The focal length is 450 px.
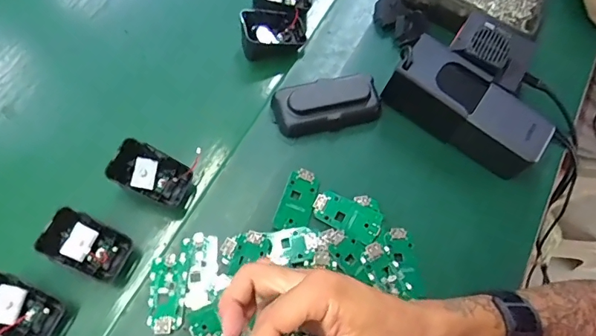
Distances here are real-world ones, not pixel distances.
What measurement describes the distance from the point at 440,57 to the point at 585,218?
0.96 metres

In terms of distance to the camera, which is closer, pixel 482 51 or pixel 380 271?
pixel 380 271

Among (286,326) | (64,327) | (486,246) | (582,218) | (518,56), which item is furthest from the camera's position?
(582,218)

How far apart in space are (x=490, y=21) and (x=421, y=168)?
0.17m

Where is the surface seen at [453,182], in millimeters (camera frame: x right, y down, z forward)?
(160, 15, 462)

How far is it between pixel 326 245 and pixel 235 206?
95 mm

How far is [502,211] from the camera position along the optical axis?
450 millimetres

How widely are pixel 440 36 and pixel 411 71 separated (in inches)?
5.39

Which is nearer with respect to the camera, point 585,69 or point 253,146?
point 253,146

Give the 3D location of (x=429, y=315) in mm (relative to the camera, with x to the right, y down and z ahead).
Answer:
(87, 97, 298)

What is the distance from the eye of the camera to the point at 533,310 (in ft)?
1.11

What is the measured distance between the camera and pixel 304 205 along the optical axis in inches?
16.63

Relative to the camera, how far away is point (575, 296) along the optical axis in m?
0.36

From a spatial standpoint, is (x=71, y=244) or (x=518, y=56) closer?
(x=71, y=244)

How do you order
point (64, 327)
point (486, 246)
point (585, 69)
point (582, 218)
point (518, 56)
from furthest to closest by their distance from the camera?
1. point (582, 218)
2. point (585, 69)
3. point (518, 56)
4. point (486, 246)
5. point (64, 327)

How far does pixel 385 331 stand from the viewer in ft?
0.91

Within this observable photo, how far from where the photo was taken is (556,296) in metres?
0.36

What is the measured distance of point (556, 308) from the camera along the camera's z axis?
0.35m

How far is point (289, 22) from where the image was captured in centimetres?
49.7

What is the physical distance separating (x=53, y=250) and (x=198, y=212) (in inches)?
4.81

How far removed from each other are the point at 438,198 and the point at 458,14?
0.682 feet

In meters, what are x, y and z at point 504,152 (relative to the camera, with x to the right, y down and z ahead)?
(0.195, -0.015, 0.427)

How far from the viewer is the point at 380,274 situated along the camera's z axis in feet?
1.31
